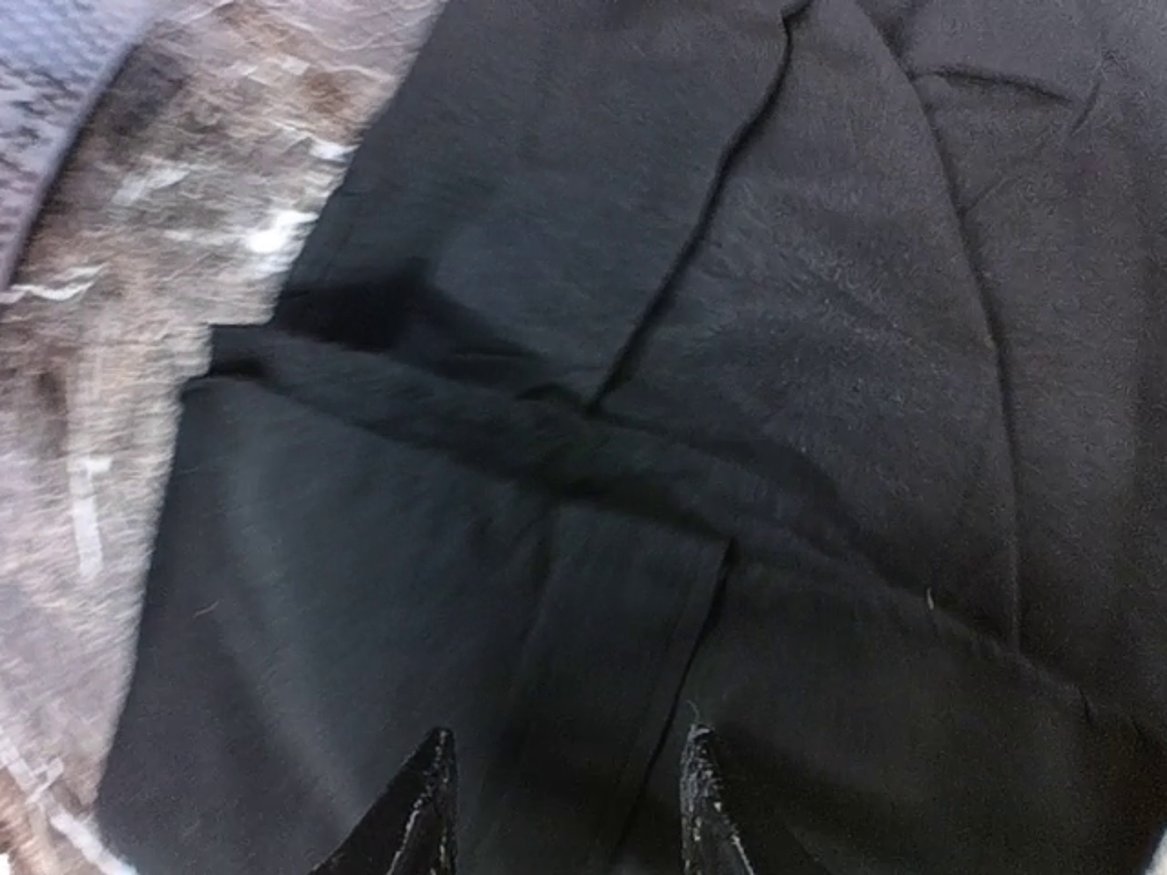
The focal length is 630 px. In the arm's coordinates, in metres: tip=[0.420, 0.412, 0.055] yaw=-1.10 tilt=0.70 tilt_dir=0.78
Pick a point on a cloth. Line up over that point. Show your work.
Cloth: at (602, 458)
Going straight down, the gripper lands at: (601, 722)
Error right in the image ≈ 0.001 m
Error up in the image ≈ 0.053 m
Image right, in the arm's axes = (cos(yaw), sin(yaw)) = (cos(-1.10), sin(-1.10)) = (0.454, -0.891)
Image up, in the arm's axes = (-sin(yaw), cos(yaw)) = (0.891, 0.454)
Move = error right × image right + error up × image up = 0.001 × (0.454, -0.891) + 0.053 × (0.891, 0.454) = (0.048, 0.023) m
Target = tip + move = (0.420, 0.412) + (0.048, 0.023) = (0.468, 0.435) m
Distance to move = √(0.048² + 0.023²) = 0.053 m
Lined up before the move (within 0.02 m)? 0.053 ≥ 0.02, so no
